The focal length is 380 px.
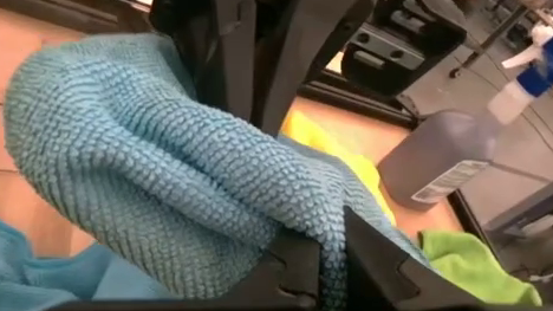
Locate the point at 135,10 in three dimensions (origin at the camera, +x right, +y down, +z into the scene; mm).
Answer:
(-161, -167, 442)

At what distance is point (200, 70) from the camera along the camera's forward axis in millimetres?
114

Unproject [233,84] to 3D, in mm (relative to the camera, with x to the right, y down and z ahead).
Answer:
(-12, -20, 111)

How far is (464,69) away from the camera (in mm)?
3775

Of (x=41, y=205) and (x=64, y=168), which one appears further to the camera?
(x=41, y=205)

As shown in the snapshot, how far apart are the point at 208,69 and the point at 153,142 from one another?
30 mm

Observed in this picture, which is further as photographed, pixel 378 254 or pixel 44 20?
pixel 44 20

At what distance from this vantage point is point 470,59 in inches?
141.43

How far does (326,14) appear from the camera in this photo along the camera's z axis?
13.3 cm

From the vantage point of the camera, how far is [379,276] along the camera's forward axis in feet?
0.215

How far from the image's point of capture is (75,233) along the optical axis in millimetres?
300

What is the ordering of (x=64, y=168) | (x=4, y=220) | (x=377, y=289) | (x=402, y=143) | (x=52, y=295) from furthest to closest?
(x=402, y=143) > (x=4, y=220) > (x=52, y=295) > (x=64, y=168) > (x=377, y=289)

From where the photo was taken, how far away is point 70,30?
42.9 cm

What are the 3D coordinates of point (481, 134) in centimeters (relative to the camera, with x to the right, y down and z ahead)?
(26.0, -2.7, 47.7)

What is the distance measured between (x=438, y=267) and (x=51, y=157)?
0.477m

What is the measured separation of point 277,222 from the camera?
9.2 centimetres

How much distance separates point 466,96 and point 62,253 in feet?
12.316

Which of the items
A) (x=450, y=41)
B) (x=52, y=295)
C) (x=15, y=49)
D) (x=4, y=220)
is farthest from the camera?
(x=15, y=49)

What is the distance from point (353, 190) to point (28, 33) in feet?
1.389

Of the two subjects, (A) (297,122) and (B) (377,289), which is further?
(A) (297,122)

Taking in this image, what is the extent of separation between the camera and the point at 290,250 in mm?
75

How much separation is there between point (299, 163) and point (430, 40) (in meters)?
0.117

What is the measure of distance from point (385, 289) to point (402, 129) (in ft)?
2.127
